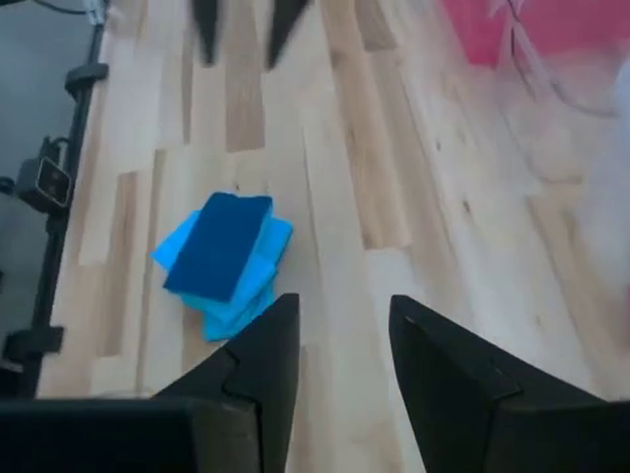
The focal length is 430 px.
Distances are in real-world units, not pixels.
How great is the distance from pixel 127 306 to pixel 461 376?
0.371 meters

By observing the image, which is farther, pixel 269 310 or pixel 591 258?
pixel 591 258

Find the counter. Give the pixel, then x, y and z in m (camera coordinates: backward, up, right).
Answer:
(408, 197), at (-0.403, 0.037, 0.088)

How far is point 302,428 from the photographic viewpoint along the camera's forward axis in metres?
0.330

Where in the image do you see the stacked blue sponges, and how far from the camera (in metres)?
[222, 263], 0.331 metres

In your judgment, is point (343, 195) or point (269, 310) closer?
point (269, 310)

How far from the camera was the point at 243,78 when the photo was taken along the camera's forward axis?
479mm

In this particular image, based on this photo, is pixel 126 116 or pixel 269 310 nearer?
pixel 269 310

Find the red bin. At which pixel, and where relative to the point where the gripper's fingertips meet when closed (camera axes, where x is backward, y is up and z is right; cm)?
(554,26), offset (-33.8, 23.8, 24.3)

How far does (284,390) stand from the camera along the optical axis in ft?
0.253

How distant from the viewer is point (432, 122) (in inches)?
17.11

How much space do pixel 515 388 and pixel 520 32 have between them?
1.609 ft

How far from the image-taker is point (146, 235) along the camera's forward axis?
0.409 metres

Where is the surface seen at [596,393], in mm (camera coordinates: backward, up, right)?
(-324, -118, 212)

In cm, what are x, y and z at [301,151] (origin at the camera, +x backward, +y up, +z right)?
(-43.3, 8.6, -1.4)

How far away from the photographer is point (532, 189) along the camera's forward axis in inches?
15.59

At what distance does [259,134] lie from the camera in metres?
0.446

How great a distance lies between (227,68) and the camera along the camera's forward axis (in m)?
0.486

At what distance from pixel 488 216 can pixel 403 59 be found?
8.02 inches

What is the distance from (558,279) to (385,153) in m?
0.191
